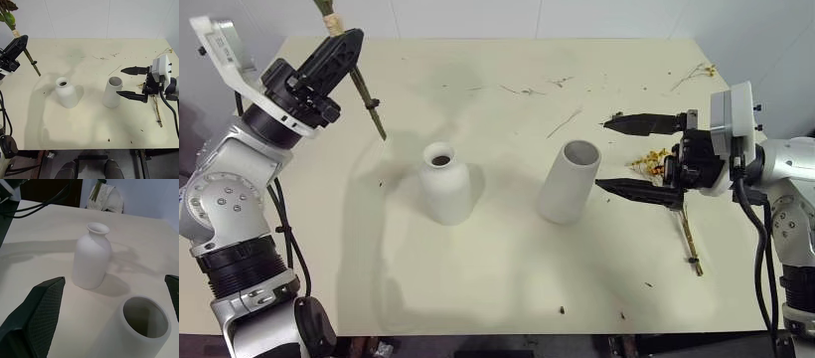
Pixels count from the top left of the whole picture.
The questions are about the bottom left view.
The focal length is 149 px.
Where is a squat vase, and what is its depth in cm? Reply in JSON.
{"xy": [92, 257], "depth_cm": 28.5}
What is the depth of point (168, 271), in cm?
46.9
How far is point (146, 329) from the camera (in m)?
0.182
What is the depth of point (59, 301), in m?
0.092
